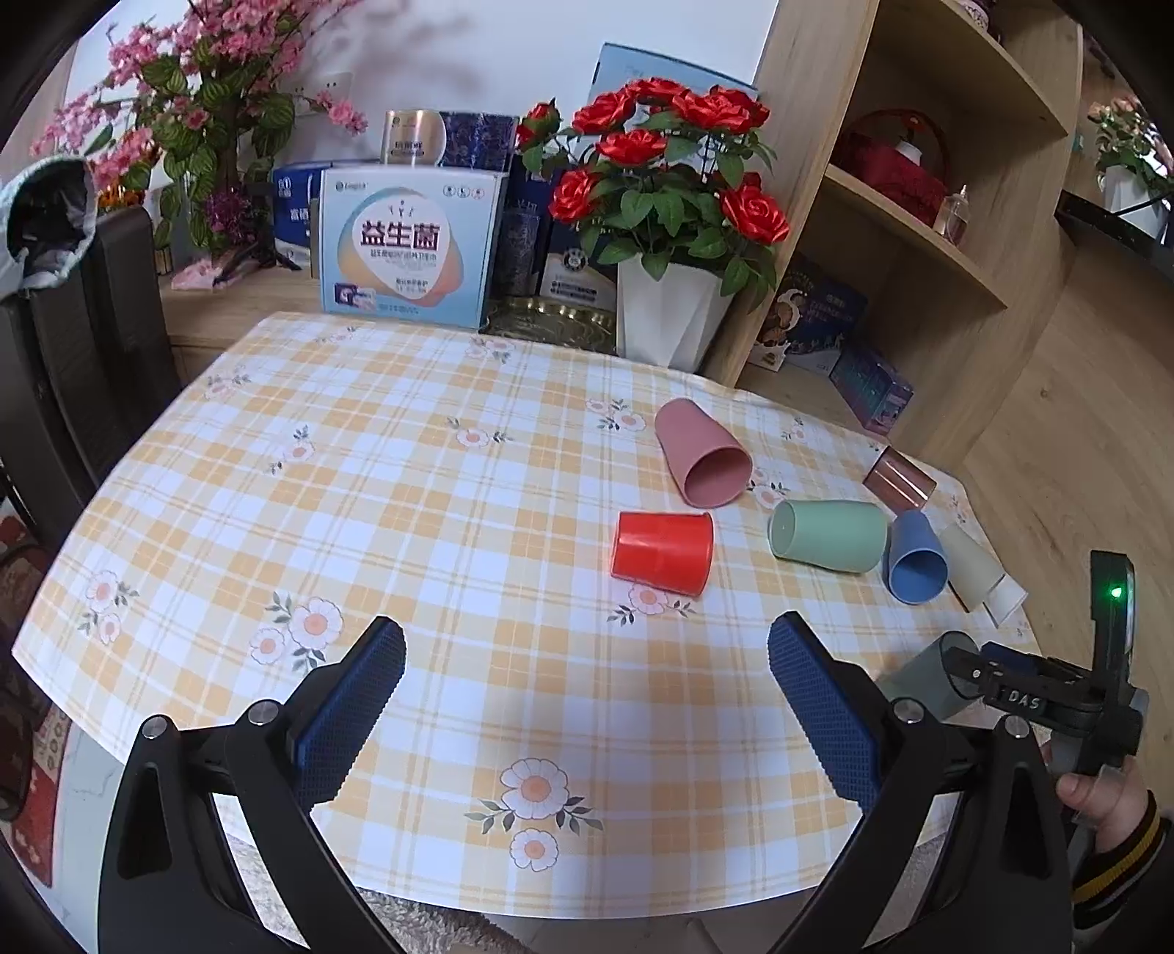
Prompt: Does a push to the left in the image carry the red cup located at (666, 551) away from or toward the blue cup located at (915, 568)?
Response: Away from.

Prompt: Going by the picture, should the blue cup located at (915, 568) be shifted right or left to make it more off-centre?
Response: Right.

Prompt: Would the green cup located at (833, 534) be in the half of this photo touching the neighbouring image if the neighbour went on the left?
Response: No.

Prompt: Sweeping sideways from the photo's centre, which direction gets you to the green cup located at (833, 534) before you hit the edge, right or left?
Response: Right.

